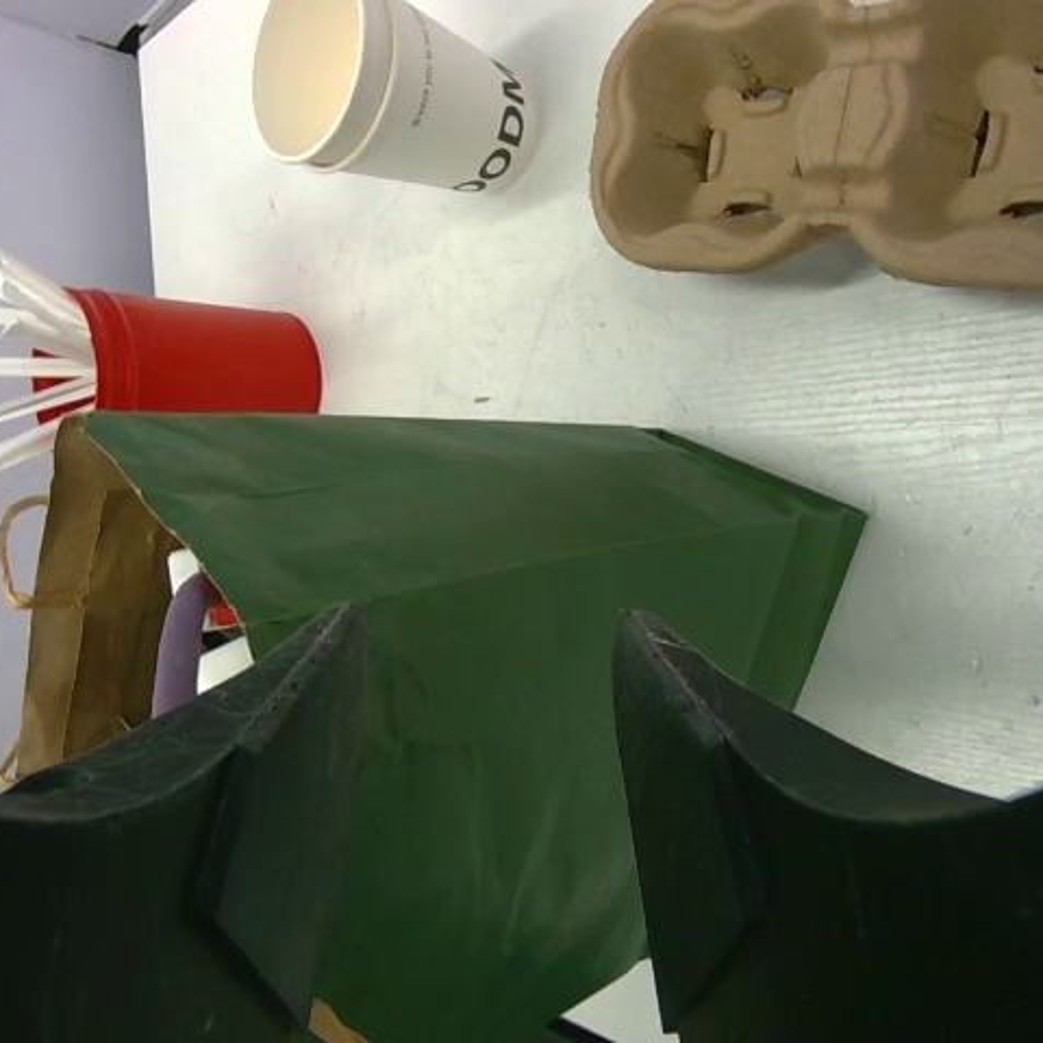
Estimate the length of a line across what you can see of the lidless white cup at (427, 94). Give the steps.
Real span ≈ 13.8 cm
Edge pixels: (256, 71), (535, 110)
Apparent span = √((535 - 256)² + (110 - 71)²) = 282 px
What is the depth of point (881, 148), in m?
0.28
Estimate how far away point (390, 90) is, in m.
0.36
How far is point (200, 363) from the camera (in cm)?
52.7
